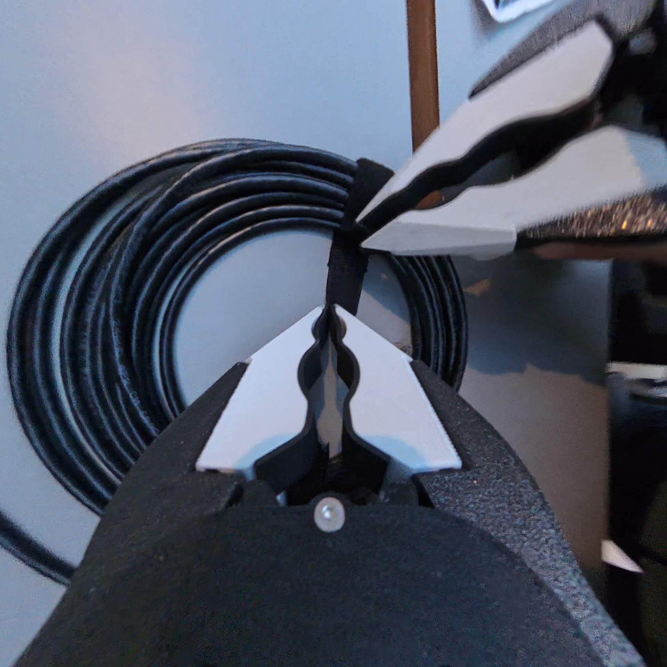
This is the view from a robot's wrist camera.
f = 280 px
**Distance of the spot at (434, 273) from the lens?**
Roughly 6.3 inches from the viewpoint.

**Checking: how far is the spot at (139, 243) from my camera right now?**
Somewhere near 4.5 inches.

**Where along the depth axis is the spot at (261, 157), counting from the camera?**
5.1 inches or so.

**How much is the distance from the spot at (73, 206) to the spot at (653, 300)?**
Roughly 24.0 inches in a straight line.

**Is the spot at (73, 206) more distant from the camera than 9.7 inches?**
No.

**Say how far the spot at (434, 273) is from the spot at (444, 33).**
Looks like 5.9 inches.

